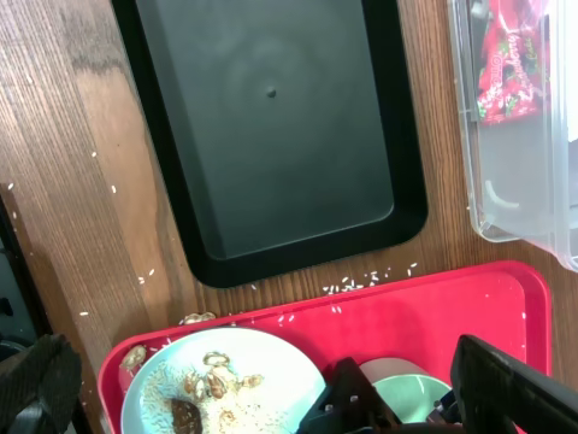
[request] Estimate how far from the lens the black tray near [265, 134] is. In cm, please.
[reply] 31.7 cm
[request] How far back from the lens is the surface at [77, 304], in cm?
[reply] 32.5 cm
[request] Let me know the depth of the surface at [130, 239]. In cm, please.
[reply] 32.0 cm
